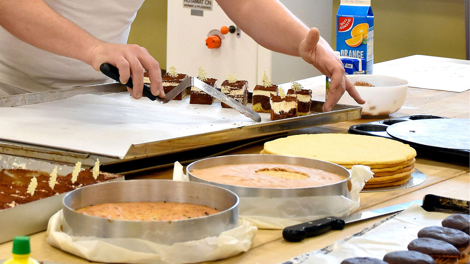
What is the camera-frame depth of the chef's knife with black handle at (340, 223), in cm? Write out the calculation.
Opposite edges: (284, 237), (412, 202)
Actual span parallel to the image plane ≈ 21.4 cm
Apparent span = sqrt((412 - 284)^2 + (237 - 202)^2) = 133 px
Focal length ≈ 1800 px
Distance = focal length * actual span / apparent span = 1800 * 21.4 / 133 = 289.6 cm
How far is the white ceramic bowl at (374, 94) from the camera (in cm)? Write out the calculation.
Opposite edges: (343, 94), (403, 102)
Actual span parallel to the image plane ≈ 12.3 cm
Apparent span = sqrt((403 - 343)^2 + (102 - 94)^2) = 61 px
Distance = focal length * actual span / apparent span = 1800 * 12.3 / 61 = 363.0 cm
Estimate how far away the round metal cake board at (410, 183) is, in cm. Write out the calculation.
Opposite edges: (362, 192), (421, 171)
Actual span parallel to the image plane ≈ 11.0 cm
Apparent span = sqrt((421 - 362)^2 + (192 - 171)^2) = 63 px
Distance = focal length * actual span / apparent span = 1800 * 11.0 / 63 = 314.3 cm
